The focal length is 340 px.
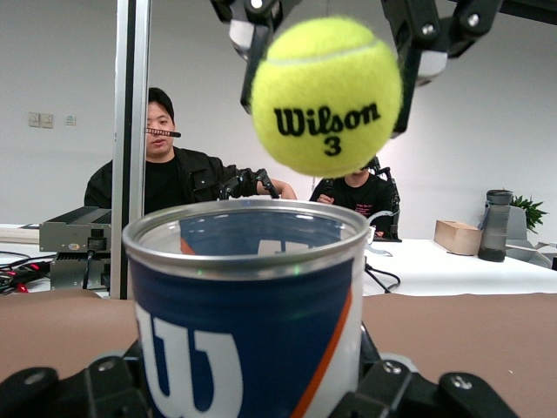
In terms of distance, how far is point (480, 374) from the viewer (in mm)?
414

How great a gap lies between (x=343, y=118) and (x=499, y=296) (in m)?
0.767

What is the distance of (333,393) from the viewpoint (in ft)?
0.327

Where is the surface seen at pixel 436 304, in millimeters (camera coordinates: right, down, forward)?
(298, 176, 644)

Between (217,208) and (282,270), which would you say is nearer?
(282,270)

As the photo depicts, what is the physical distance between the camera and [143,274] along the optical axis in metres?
0.089

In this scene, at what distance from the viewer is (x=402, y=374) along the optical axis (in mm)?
106

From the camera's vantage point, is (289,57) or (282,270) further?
(289,57)

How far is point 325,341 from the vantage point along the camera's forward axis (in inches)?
3.70

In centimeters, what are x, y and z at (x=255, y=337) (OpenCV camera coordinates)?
(-0.6, 3.1, 8.5)

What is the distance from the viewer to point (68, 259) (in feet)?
1.923

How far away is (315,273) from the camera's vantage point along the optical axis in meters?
0.088

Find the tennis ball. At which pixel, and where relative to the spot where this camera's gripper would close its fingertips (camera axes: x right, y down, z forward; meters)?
(325, 96), offset (0.029, -0.111, -0.022)

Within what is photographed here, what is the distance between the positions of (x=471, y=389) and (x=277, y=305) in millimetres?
64

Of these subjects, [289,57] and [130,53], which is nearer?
[289,57]

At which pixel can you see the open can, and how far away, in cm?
[249, 306], 8.3 cm

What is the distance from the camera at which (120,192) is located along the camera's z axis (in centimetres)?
49.1

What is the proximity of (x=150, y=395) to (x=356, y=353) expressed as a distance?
65 mm

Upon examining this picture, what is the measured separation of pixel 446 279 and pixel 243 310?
89.2 centimetres
